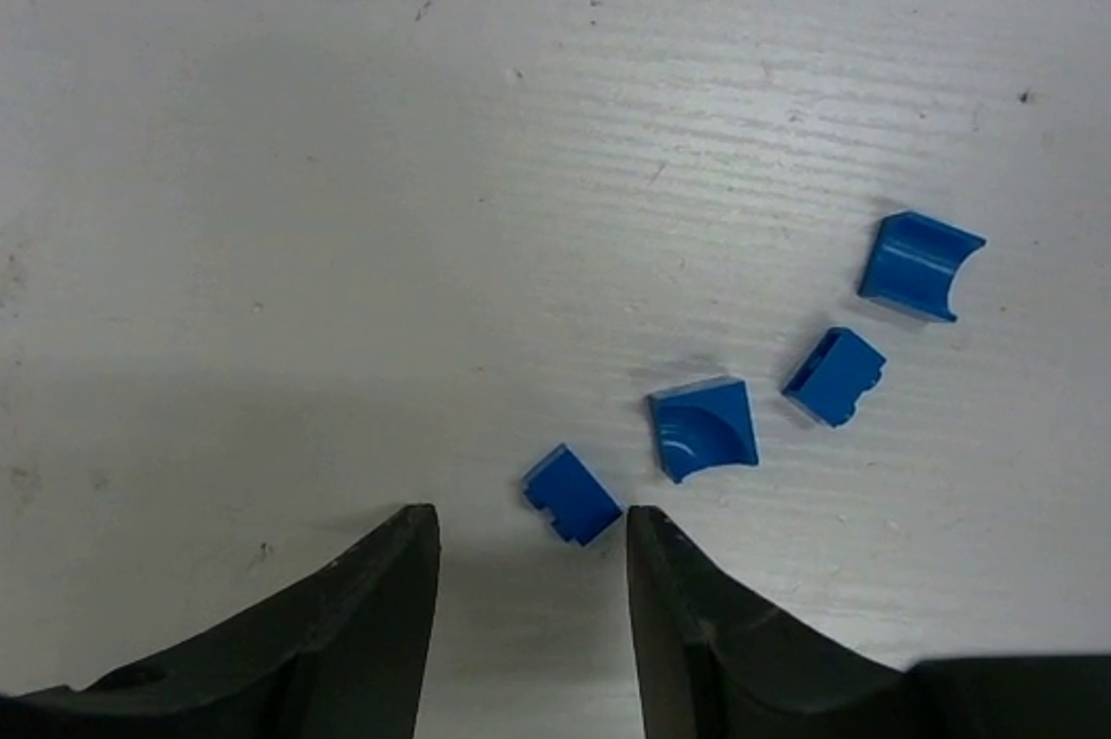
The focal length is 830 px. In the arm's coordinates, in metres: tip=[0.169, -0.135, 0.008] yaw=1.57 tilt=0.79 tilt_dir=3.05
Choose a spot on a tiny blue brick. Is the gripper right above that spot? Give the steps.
Tiny blue brick: pixel (842, 368)
Where the gripper would land: (542, 519)
Error right in the picture ≈ 0.054 m
Error up in the picture ≈ 0.027 m
Picture right, in the arm's axes = (cos(yaw), sin(yaw)) = (cos(1.57), sin(1.57)) = (0.001, 1.000)
Picture up, in the arm's axes = (-sin(yaw), cos(yaw)) = (-1.000, 0.001)
Move = error right × picture right + error up × picture up = 0.054 × (0.001, 1.000) + 0.027 × (-1.000, 0.001) = (-0.027, 0.054) m
Goal = tip + move = (0.169, -0.135) + (-0.027, 0.054) = (0.142, -0.081) m
Distance to move = √((-0.027)² + 0.054²) = 0.060 m
Lined up (within 0.02 m)? 0.060 ≥ 0.02, so no
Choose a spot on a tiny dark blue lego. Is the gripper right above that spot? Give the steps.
Tiny dark blue lego: pixel (918, 251)
Where the gripper would land: (542, 519)
Error right in the picture ≈ 0.068 m
Error up in the picture ≈ 0.048 m
Picture right, in the arm's axes = (cos(yaw), sin(yaw)) = (cos(1.57), sin(1.57)) = (0.001, 1.000)
Picture up, in the arm's axes = (-sin(yaw), cos(yaw)) = (-1.000, 0.001)
Move = error right × picture right + error up × picture up = 0.068 × (0.001, 1.000) + 0.048 × (-1.000, 0.001) = (-0.048, 0.068) m
Goal = tip + move = (0.169, -0.135) + (-0.048, 0.068) = (0.121, -0.067) m
Distance to move = √((-0.048)² + 0.068²) = 0.083 m
Lined up (within 0.02 m)? 0.083 ≥ 0.02, so no
